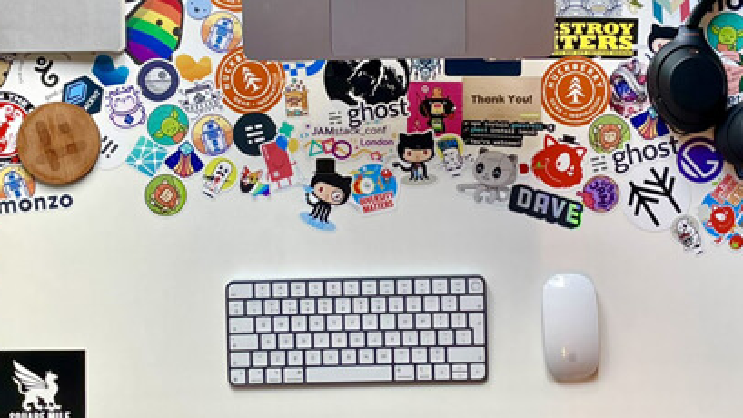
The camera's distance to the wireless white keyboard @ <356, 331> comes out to 96.4 cm.
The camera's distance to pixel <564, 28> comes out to 96.6 cm.
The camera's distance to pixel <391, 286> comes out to 96.4 cm.
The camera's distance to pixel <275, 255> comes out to 97.3 cm.
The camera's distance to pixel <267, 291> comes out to 96.4 cm.
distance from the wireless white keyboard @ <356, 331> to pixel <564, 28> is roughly 37.4 cm
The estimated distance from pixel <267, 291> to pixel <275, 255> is 3.7 cm.
